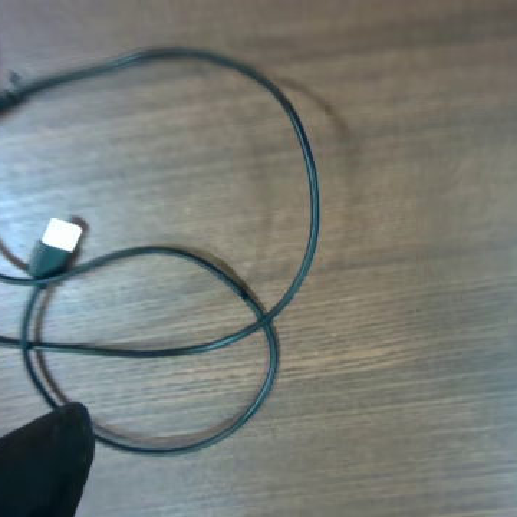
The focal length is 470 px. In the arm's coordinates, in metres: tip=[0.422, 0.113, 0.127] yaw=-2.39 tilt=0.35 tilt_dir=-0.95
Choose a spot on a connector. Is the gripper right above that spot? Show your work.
Connector: at (55, 250)
Spot straight below the gripper: (307, 306)
Offset right in the picture ≈ -0.122 m
Offset up in the picture ≈ 0.026 m
Picture right, in the arm's axes = (cos(yaw), sin(yaw)) = (cos(-2.39), sin(-2.39)) = (-0.731, -0.683)
Picture up, in the arm's axes = (-sin(yaw), cos(yaw)) = (0.683, -0.731)
Move = offset right × picture right + offset up × picture up = -0.122 × (-0.731, -0.683) + 0.026 × (0.683, -0.731) = (0.107, 0.064) m
New position = tip + move = (0.422, 0.113) + (0.107, 0.064) = (0.529, 0.177) m
Distance to move = √(0.107² + 0.064²) = 0.125 m
Lined up (within 0.02 m)? 0.125 ≥ 0.02, so no
